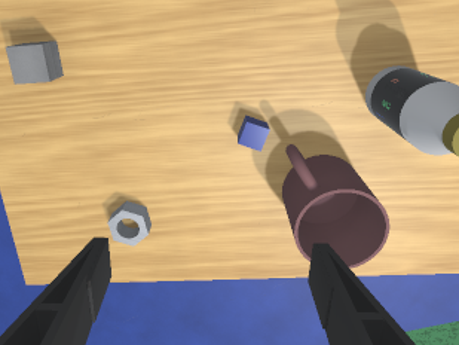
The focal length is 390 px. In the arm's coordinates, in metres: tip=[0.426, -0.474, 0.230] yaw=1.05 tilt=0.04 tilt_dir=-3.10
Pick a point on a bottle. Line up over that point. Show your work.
Bottle: at (433, 113)
Where the gripper would land: (219, 84)
Offset right in the image ≈ 0.148 m
Offset up in the image ≈ 0.003 m
Image right, in the arm's axes = (cos(yaw), sin(yaw)) = (cos(1.05), sin(1.05)) = (0.498, 0.867)
Image up, in the arm's axes = (-sin(yaw), cos(yaw)) = (-0.867, 0.498)
Move = offset right × image right + offset up × image up = 0.148 × (0.498, 0.867) + 0.003 × (-0.867, 0.498) = (0.071, 0.130) m
Target = tip + move = (0.426, -0.474) + (0.071, 0.130) = (0.497, -0.344) m
Length of the move = √(0.071² + 0.130²) = 0.148 m
Lined up to begin with (within 0.02 m)? 0.148 ≥ 0.02, so no
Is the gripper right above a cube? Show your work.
Cube: at (253, 133)
Where the gripper would land: (219, 84)
Offset right in the image ≈ 0.032 m
Offset up in the image ≈ -0.040 m
Image right, in the arm's axes = (cos(yaw), sin(yaw)) = (cos(1.05), sin(1.05)) = (0.498, 0.867)
Image up, in the arm's axes = (-sin(yaw), cos(yaw)) = (-0.867, 0.498)
Move = offset right × image right + offset up × image up = 0.032 × (0.498, 0.867) + (-0.040) × (-0.867, 0.498) = (0.051, 0.008) m
Target = tip + move = (0.426, -0.474) + (0.051, 0.008) = (0.477, -0.466) m
Length of the move = √(0.051² + 0.008²) = 0.052 m
Lined up (within 0.02 m)? 0.052 ≥ 0.02, so no
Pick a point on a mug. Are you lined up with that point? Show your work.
Mug: at (334, 213)
Where the gripper would land: (219, 84)
Offset right in the image ≈ 0.125 m
Offset up in the image ≈ -0.133 m
Image right, in the arm's axes = (cos(yaw), sin(yaw)) = (cos(1.05), sin(1.05)) = (0.498, 0.867)
Image up, in the arm's axes = (-sin(yaw), cos(yaw)) = (-0.867, 0.498)
Move = offset right × image right + offset up × image up = 0.125 × (0.498, 0.867) + (-0.133) × (-0.867, 0.498) = (0.178, 0.042) m
Target = tip + move = (0.426, -0.474) + (0.178, 0.042) = (0.604, -0.432) m
Length of the move = √(0.178² + 0.042²) = 0.183 m
Lined up (within 0.02 m)? 0.183 ≥ 0.02, so no
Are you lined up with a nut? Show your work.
Nut: at (125, 231)
Where the gripper would land: (219, 84)
Offset right in the image ≈ -0.097 m
Offset up in the image ≈ -0.160 m
Image right, in the arm's axes = (cos(yaw), sin(yaw)) = (cos(1.05), sin(1.05)) = (0.498, 0.867)
Image up, in the arm's axes = (-sin(yaw), cos(yaw)) = (-0.867, 0.498)
Move = offset right × image right + offset up × image up = -0.097 × (0.498, 0.867) + (-0.160) × (-0.867, 0.498) = (0.090, -0.164) m
Target = tip + move = (0.426, -0.474) + (0.090, -0.164) = (0.516, -0.638) m
Length of the move = √(0.090² + (-0.164)²) = 0.187 m
Lined up (within 0.02 m)? 0.187 ≥ 0.02, so no
